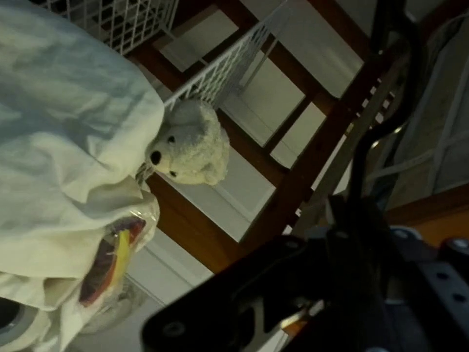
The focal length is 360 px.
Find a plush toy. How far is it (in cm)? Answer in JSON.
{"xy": [188, 149], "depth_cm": 39.1}
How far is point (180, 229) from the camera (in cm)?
74.2
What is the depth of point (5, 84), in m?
0.27
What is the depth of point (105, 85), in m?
0.33
